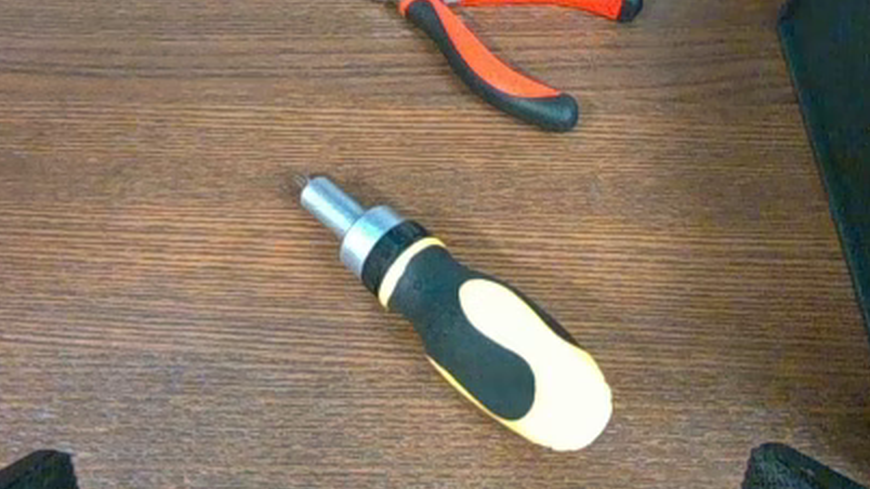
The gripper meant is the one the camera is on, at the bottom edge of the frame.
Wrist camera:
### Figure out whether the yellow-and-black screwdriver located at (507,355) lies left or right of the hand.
right

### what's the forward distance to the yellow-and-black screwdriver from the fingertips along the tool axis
7.2 cm

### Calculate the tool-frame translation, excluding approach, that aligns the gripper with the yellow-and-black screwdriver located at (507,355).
right by 2.3 cm and down by 3.0 cm

